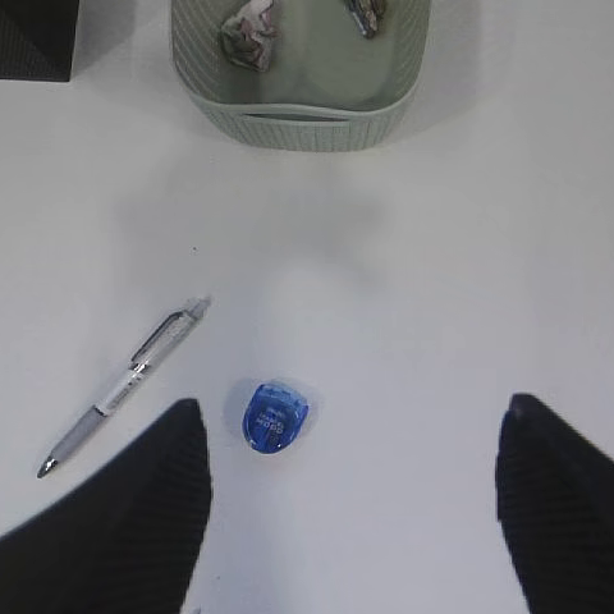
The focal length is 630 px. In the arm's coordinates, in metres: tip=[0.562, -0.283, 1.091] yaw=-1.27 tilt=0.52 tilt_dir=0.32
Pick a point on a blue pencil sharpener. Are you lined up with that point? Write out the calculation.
Blue pencil sharpener: at (278, 408)
Going straight down, the gripper lands at: (344, 360)
Gap right in the image: about -0.043 m
Gap up in the image: about -0.030 m
Image right, in the arm's axes = (cos(yaw), sin(yaw)) = (cos(-1.27), sin(-1.27)) = (0.296, -0.955)
Image up, in the arm's axes = (-sin(yaw), cos(yaw)) = (0.955, 0.296)
Move = gap right * image right + gap up * image up = -0.043 * (0.296, -0.955) + (-0.030) * (0.955, 0.296) = (-0.041, 0.032) m
Goal = tip + move = (0.562, -0.283) + (-0.041, 0.032) = (0.521, -0.251) m
Distance to move = sqrt((-0.041)^2 + 0.032^2) = 0.052 m
Lined up (within 0.02 m)? 0.052 >= 0.02, so no
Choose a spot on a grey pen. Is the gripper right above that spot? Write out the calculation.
Grey pen: at (181, 322)
Going straight down, the gripper lands at: (344, 360)
Gap right in the image: about -0.108 m
Gap up in the image: about 0.025 m
Image right, in the arm's axes = (cos(yaw), sin(yaw)) = (cos(-1.27), sin(-1.27)) = (0.296, -0.955)
Image up, in the arm's axes = (-sin(yaw), cos(yaw)) = (0.955, 0.296)
Move = gap right * image right + gap up * image up = -0.108 * (0.296, -0.955) + 0.025 * (0.955, 0.296) = (-0.008, 0.111) m
Goal = tip + move = (0.562, -0.283) + (-0.008, 0.111) = (0.554, -0.172) m
Distance to move = sqrt((-0.008)^2 + 0.111^2) = 0.111 m
Lined up (within 0.02 m)? 0.111 >= 0.02, so no
